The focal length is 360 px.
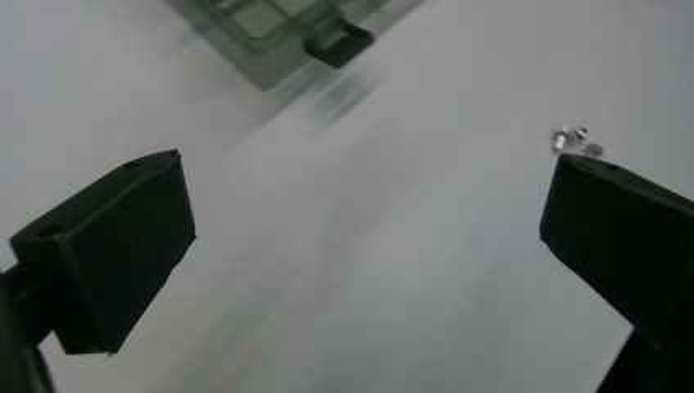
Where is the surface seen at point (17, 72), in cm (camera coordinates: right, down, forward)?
(-16.7, -6.3, 17.9)

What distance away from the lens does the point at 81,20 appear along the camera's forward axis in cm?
19.3

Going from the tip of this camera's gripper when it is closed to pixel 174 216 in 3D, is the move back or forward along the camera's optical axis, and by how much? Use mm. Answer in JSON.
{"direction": "back", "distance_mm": 27}

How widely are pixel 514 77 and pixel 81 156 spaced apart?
24.3cm

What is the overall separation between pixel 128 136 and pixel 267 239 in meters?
0.087

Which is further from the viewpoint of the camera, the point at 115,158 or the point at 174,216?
the point at 115,158

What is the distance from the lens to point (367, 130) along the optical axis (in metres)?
0.193

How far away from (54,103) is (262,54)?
110mm

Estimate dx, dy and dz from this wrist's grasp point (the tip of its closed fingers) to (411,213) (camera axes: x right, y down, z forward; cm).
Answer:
(2.8, 1.3, 7.4)

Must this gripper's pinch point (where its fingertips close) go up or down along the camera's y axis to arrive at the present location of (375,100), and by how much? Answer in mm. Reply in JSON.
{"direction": "up", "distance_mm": 49}

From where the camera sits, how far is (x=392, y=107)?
200mm

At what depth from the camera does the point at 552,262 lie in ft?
0.600

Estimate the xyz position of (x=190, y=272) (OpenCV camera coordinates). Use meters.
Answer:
(-0.070, 0.034, 0.158)

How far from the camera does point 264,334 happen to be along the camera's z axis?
15.4 cm

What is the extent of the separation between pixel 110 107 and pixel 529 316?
0.767ft

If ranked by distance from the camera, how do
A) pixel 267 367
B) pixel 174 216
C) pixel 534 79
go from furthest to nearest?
pixel 534 79
pixel 267 367
pixel 174 216

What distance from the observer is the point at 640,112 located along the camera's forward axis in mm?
224

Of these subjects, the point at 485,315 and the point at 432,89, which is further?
the point at 432,89

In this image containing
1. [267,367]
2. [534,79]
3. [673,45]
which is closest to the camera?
[267,367]

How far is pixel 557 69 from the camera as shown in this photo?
225mm

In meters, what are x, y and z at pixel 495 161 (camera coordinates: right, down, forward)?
(0.082, -0.020, 0.198)

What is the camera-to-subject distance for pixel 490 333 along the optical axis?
167 mm

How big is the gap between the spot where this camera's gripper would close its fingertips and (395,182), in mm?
80

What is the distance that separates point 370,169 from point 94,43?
164 millimetres

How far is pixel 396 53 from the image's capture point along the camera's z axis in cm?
21.3

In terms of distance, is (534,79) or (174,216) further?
(534,79)

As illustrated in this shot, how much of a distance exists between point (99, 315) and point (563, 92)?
0.254m
